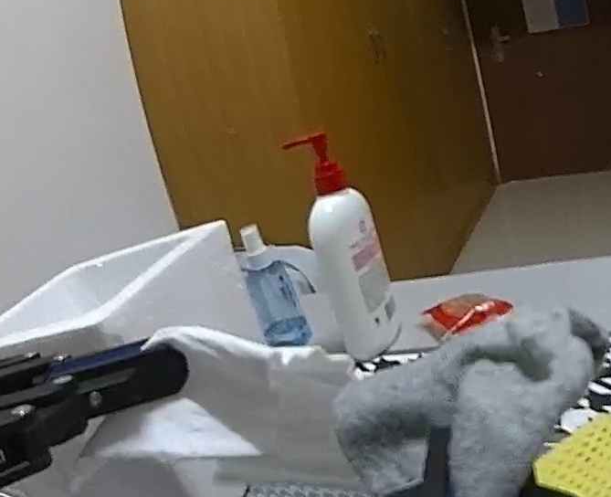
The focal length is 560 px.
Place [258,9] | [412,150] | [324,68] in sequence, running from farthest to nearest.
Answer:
[412,150] → [324,68] → [258,9]

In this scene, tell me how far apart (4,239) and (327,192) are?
1.182 meters

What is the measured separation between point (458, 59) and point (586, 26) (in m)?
0.967

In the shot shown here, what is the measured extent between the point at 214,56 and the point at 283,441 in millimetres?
1589

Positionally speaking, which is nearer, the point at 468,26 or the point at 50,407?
the point at 50,407

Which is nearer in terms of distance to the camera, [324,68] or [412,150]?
[324,68]

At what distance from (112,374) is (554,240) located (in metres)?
2.724

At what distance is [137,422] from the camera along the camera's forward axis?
0.194m

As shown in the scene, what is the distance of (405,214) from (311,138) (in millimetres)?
1779

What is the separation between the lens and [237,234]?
1821mm

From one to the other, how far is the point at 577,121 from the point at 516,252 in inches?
59.61

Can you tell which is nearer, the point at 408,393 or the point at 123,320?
the point at 408,393

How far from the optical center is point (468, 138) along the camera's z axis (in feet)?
10.600

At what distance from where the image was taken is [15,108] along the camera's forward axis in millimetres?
1366

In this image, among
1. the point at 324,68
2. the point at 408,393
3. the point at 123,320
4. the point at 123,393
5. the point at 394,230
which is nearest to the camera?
the point at 408,393

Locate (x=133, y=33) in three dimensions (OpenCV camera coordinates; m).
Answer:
(-0.614, -0.707, 1.728)

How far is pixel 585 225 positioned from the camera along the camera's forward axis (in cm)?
262.9

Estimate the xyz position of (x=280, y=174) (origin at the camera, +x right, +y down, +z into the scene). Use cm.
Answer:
(-7.9, -21.7, 166.9)

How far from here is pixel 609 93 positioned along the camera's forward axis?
328.6 cm

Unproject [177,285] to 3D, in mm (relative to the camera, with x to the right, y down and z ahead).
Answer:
(-83, 22, 353)

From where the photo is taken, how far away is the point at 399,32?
2.333 metres

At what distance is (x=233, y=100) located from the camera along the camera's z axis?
1645mm

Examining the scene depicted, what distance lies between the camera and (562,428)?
0.311 meters
